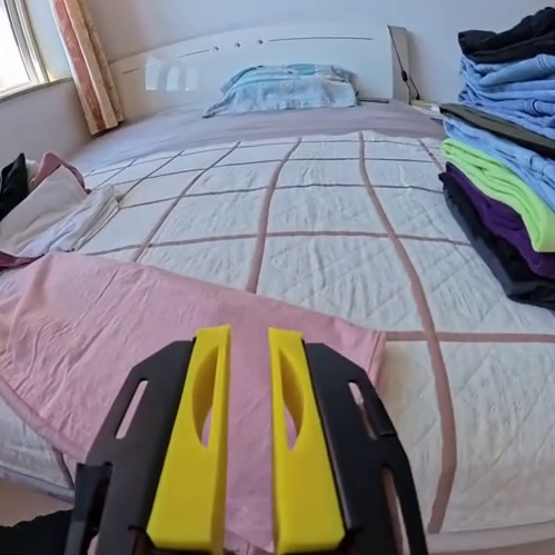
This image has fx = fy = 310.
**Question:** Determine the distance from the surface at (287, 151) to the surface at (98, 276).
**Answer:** about 23.5 in

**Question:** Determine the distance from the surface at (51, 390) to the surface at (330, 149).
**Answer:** about 30.9 in

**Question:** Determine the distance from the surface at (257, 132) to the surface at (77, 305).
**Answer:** about 36.6 in

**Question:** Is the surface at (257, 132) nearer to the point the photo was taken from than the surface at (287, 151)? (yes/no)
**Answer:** no

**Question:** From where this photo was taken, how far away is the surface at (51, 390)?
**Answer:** about 9.6 in

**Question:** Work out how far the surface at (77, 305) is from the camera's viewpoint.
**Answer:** about 12.7 in

